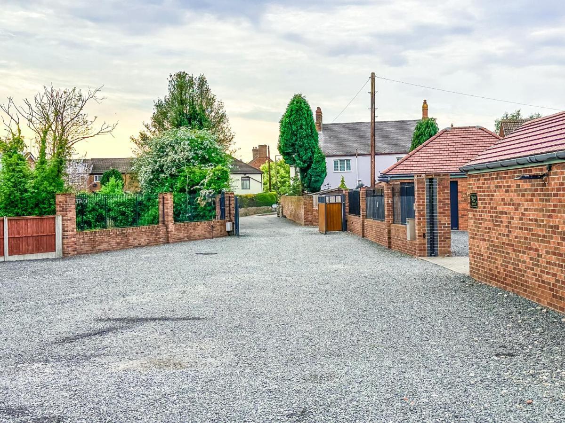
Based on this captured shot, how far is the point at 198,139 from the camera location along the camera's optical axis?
32.6 meters

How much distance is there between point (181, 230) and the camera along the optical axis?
2477 cm

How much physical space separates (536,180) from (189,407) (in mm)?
6808

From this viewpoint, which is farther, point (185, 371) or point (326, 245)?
point (326, 245)

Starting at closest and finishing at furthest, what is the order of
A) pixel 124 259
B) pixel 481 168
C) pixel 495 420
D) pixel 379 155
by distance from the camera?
pixel 495 420
pixel 481 168
pixel 124 259
pixel 379 155

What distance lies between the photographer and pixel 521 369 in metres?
5.59

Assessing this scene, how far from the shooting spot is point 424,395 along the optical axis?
4.90 m

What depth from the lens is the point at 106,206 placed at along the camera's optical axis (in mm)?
20547

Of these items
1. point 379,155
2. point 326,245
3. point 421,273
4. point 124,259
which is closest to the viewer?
point 421,273

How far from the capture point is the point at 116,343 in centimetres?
693

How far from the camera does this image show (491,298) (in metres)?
9.29

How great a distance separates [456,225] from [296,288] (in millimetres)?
17150

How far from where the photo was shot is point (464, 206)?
2620 centimetres

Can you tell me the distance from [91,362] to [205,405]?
202 cm

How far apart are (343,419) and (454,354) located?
2.29m

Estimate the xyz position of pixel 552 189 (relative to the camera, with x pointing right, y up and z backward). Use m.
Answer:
(4.11, 0.33, -8.38)

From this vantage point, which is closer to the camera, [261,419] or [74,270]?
[261,419]

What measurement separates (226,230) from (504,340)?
2180 cm

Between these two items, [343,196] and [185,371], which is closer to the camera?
[185,371]

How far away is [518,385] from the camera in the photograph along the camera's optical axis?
5121mm

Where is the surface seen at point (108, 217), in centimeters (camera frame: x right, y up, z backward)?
(-661, -24, -2088)

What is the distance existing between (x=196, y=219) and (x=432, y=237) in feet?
44.4

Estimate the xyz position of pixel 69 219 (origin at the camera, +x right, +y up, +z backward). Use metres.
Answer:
(-7.29, -0.27, -18.80)
